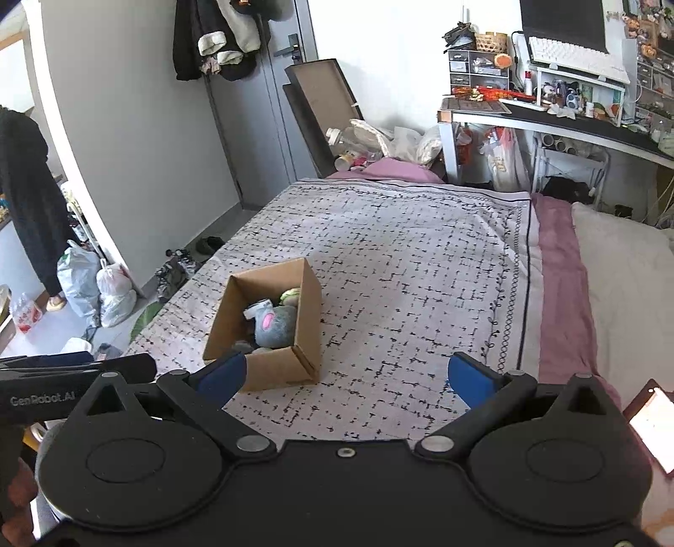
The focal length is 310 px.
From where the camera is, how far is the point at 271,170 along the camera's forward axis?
1745mm

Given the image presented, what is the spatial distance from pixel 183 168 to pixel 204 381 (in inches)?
71.34

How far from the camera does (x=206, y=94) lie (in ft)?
4.965

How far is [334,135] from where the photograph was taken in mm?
1081

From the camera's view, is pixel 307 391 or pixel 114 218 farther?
pixel 114 218

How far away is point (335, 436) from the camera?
378 mm

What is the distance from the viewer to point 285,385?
1.486 feet

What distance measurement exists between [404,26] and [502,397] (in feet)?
4.489

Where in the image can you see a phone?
[651, 425]

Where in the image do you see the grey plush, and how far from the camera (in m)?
[274, 324], 0.448 m

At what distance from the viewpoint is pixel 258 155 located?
5.606ft

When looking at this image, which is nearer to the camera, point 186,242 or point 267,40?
point 267,40

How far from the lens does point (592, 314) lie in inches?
17.53

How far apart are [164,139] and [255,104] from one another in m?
0.537

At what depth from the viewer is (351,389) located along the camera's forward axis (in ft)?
1.415

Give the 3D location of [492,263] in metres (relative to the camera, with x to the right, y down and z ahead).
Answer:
(0.294, -0.030, 0.584)

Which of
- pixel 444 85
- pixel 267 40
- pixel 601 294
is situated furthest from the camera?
pixel 267 40

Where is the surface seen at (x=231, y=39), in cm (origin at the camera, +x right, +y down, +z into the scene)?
(-52.8, -110.1, 107.0)

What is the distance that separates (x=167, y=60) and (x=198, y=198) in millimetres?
860
